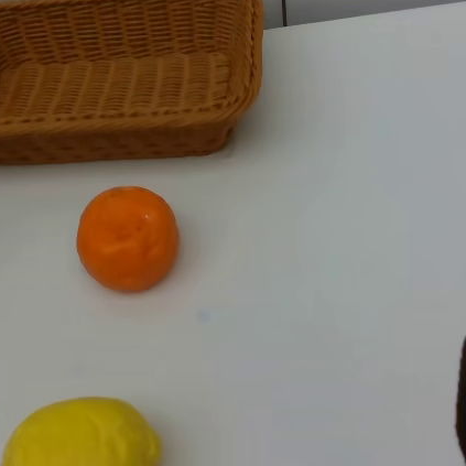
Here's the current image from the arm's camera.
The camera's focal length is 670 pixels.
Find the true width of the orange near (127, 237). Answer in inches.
Close to 2.7 in.
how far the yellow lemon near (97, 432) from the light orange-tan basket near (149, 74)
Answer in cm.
My estimate is 38.6 cm.
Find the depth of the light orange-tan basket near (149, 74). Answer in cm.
Maybe 64.6 cm.
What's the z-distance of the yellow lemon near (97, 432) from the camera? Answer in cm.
Looks like 34.5 cm.
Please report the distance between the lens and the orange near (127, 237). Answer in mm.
445 mm.
